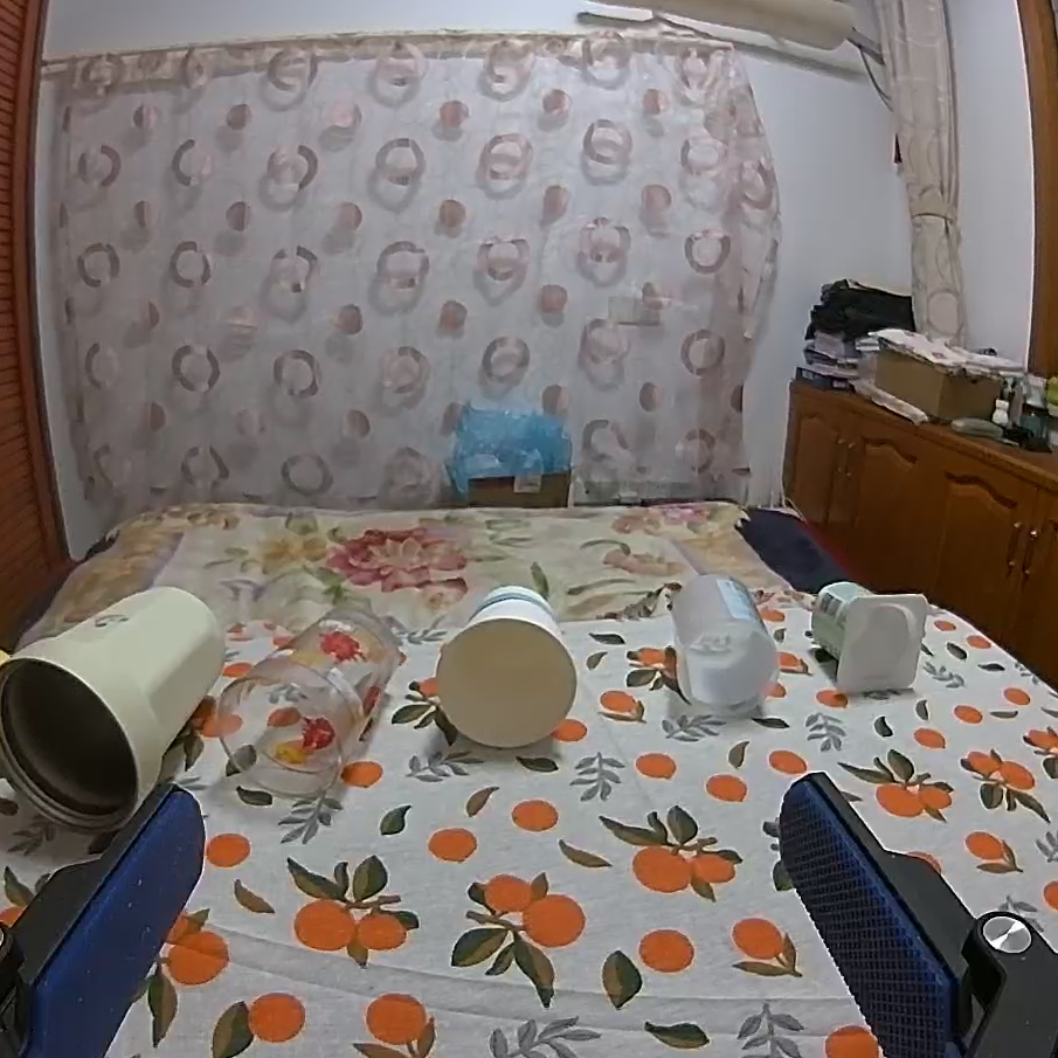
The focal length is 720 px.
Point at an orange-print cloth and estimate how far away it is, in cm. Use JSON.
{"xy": [471, 1025], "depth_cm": 21.5}
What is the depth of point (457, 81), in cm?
179.5
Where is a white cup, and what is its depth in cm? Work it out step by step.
Position in the image: (504, 672)
Endpoints: (463, 733), (555, 618)
Apparent span = sqrt((555 - 463)**2 + (733 - 618)**2) = 147 px
Physical span ~ 7.6 cm
Distance = focal length * physical span / apparent span = 720 * 7.6 / 147 = 37.2 cm
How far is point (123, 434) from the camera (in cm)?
207.2
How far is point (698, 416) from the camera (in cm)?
224.4
